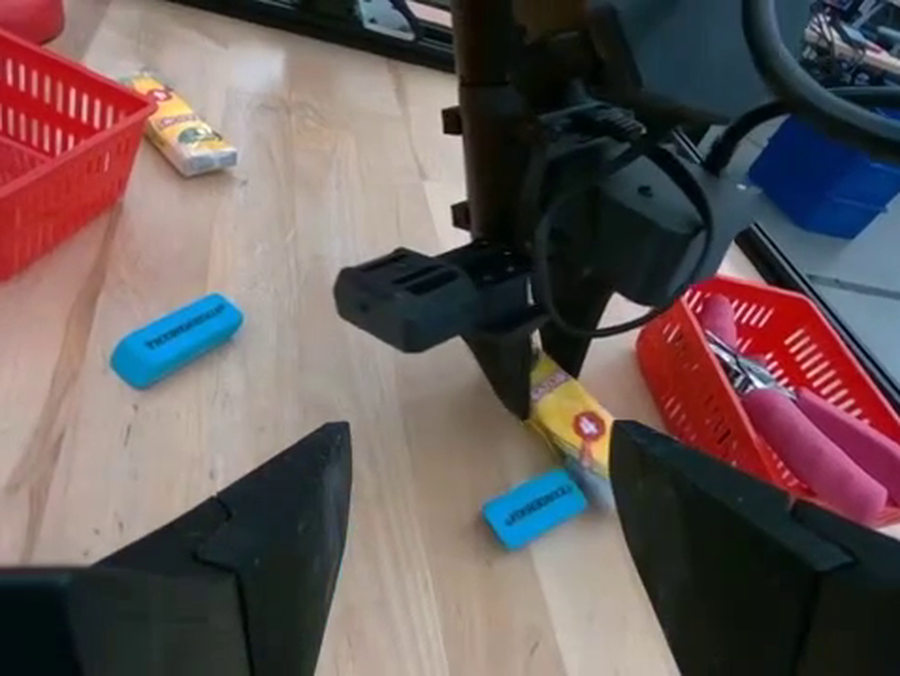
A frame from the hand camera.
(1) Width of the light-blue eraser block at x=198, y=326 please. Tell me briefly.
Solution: roughly 2.3 cm
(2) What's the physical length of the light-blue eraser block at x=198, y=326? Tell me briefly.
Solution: Around 5.9 cm long.
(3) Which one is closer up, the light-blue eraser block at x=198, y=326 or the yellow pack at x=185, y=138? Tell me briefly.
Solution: That's the light-blue eraser block.
